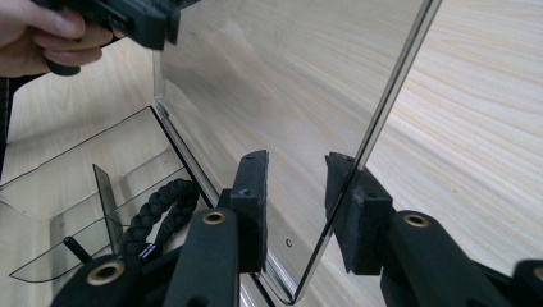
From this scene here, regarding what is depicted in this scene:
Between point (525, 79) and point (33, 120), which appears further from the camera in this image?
point (33, 120)

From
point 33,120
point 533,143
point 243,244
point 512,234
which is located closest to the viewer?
point 243,244

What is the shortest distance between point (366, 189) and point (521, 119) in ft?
0.609

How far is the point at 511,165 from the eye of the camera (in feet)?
0.546

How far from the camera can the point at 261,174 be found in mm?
83

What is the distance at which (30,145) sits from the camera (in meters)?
0.303

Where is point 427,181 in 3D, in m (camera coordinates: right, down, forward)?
(0.097, 0.017, 0.172)

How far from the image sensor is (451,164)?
0.176m

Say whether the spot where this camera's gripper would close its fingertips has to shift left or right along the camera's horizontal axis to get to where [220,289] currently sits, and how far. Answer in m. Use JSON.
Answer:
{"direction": "left", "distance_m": 0.017}

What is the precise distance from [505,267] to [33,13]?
29.5 centimetres

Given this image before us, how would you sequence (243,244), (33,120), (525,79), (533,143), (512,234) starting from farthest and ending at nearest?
(33,120), (525,79), (533,143), (512,234), (243,244)

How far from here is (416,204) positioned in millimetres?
164

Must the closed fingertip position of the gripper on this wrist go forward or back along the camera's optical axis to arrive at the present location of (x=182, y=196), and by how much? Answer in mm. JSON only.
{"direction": "forward", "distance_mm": 93}

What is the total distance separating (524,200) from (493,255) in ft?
0.131

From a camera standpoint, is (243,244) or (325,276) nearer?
(243,244)

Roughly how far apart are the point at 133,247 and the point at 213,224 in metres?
0.149

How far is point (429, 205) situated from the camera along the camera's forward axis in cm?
16.2

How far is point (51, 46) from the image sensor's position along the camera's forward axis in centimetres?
20.4

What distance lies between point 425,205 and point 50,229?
0.885 ft

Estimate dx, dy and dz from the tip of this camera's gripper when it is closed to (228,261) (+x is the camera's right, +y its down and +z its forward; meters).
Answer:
(-0.017, 0.014, -0.059)

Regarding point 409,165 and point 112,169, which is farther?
point 112,169

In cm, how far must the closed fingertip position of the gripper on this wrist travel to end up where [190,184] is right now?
12.1

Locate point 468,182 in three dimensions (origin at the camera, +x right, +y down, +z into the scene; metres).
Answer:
(0.118, 0.017, 0.166)

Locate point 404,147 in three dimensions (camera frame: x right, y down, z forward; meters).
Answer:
(0.092, -0.004, 0.192)

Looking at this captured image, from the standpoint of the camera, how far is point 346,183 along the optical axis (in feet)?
0.243

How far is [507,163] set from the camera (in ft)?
0.551

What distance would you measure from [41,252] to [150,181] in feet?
0.295
